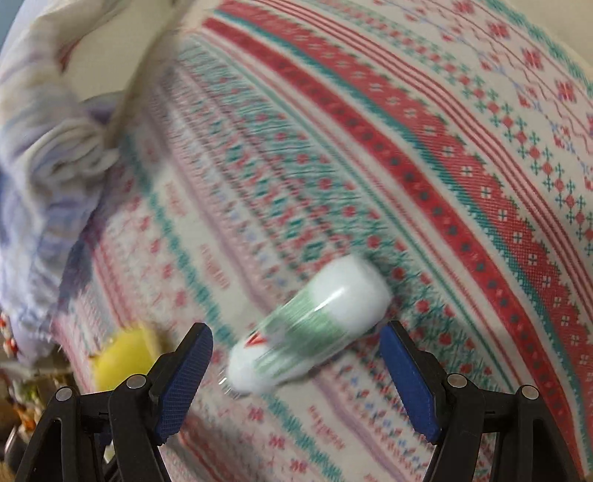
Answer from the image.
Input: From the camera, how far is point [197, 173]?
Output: 0.175 m
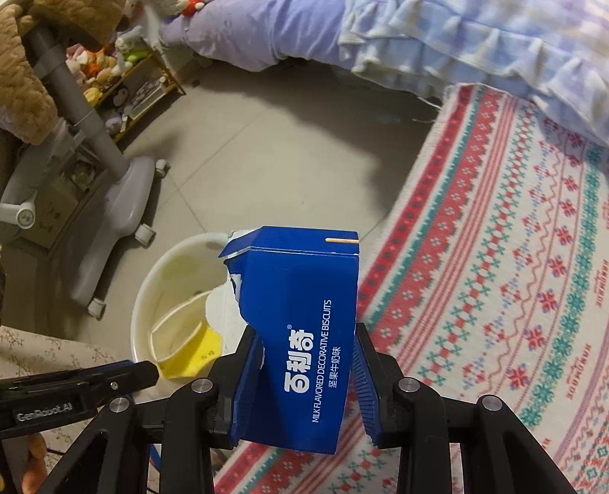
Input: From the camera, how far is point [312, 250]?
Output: 0.110 m
